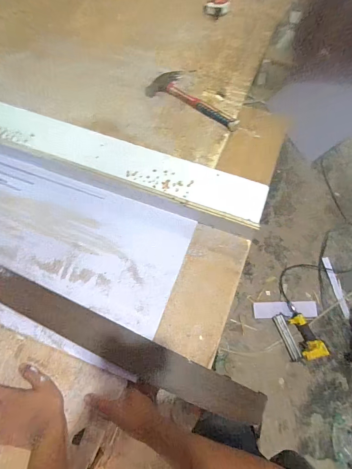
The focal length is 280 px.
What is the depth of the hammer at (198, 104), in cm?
79.8
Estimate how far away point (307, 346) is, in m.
1.270
